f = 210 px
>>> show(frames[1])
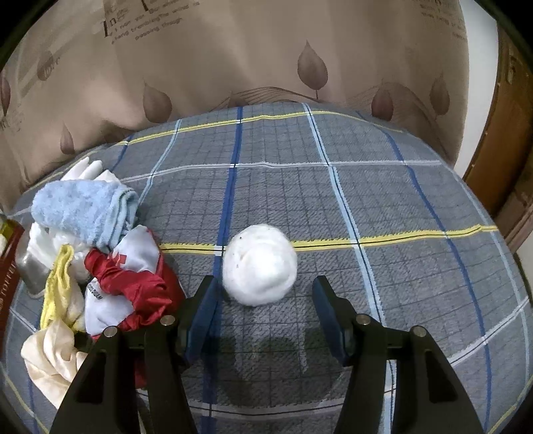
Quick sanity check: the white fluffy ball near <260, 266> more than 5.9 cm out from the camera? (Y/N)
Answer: Y
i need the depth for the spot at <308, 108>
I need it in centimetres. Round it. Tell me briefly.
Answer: About 26 cm from the camera.
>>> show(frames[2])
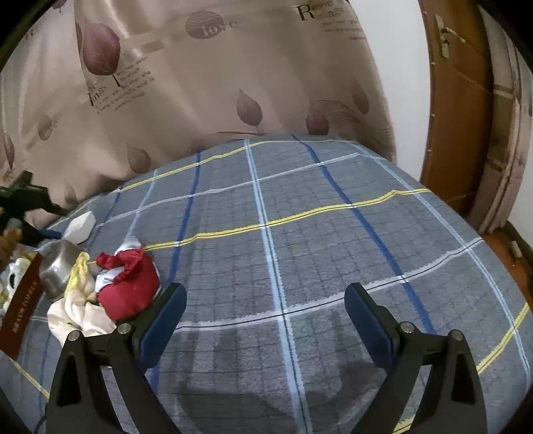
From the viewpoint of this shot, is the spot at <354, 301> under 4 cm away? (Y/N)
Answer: N
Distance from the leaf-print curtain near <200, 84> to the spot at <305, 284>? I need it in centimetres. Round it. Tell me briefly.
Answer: Estimated: 38 cm.
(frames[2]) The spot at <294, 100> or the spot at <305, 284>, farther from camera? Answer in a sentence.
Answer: The spot at <294, 100>, it's more distant.
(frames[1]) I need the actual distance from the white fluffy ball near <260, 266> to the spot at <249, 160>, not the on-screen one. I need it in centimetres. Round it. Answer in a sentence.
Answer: They're about 14 cm apart.
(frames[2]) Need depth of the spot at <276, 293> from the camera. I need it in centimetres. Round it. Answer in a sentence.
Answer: The depth is 15 cm.
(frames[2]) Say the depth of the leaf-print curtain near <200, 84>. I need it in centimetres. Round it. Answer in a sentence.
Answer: I'd estimate 31 cm.
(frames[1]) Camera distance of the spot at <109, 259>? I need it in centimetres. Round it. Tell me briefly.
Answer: 11 cm, roughly.
